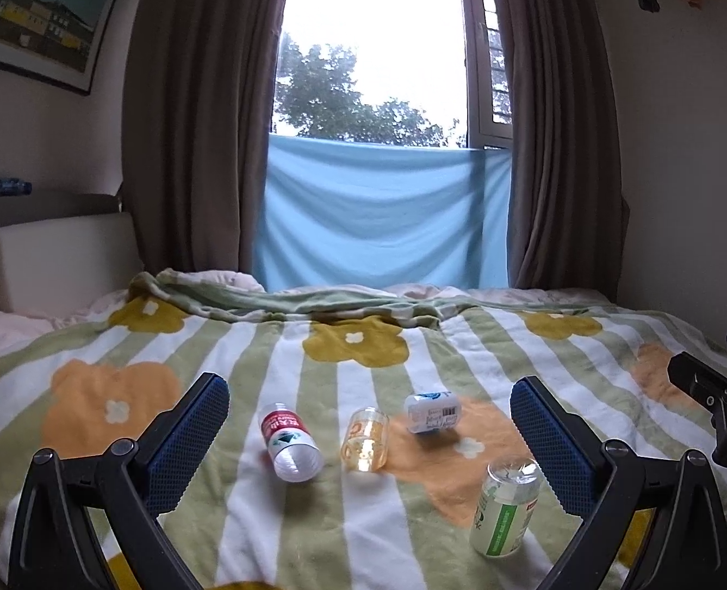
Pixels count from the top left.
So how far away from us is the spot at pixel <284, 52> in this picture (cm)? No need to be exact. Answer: Somewhere near 112cm.
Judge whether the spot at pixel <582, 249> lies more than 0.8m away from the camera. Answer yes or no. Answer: Yes.
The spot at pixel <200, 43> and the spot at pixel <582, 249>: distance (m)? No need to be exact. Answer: Approximately 1.80m.
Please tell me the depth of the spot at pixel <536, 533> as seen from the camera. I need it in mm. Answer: That's 272mm.
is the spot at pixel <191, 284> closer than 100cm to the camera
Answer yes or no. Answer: Yes.
